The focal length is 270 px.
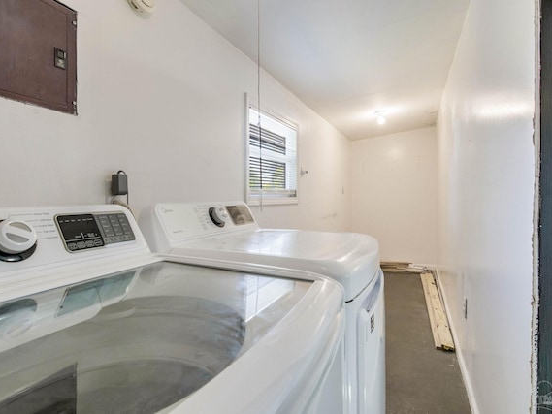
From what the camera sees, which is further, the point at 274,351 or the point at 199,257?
the point at 199,257

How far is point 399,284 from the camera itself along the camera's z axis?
3.67 meters

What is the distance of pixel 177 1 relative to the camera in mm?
1319

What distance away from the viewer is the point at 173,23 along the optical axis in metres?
1.30

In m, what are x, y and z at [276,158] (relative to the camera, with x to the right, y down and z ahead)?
(0.01, -0.42, 2.30)

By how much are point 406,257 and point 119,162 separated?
4562 millimetres

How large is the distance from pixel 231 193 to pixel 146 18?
3.13ft

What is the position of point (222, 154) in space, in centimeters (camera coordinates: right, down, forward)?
(-33, -32, 163)

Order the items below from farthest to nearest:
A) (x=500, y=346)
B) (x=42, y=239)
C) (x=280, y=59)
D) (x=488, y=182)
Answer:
(x=280, y=59)
(x=488, y=182)
(x=500, y=346)
(x=42, y=239)

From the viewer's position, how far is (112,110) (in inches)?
40.7

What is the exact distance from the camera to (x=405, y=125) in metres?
4.07

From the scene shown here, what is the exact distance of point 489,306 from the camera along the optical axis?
115 cm

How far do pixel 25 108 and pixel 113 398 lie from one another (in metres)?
0.93

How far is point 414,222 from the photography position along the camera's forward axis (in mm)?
4455

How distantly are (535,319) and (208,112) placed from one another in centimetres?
157

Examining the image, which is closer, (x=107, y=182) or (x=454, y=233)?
(x=107, y=182)

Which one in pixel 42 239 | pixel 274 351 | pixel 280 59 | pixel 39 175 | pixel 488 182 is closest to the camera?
pixel 274 351

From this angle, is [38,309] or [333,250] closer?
[38,309]

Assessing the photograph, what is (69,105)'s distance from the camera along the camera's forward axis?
2.98ft

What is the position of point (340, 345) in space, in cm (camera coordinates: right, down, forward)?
(14, 31, 60)

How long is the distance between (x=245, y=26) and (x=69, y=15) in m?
0.92

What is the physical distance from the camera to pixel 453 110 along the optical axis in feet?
7.22

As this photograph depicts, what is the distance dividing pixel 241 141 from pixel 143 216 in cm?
93
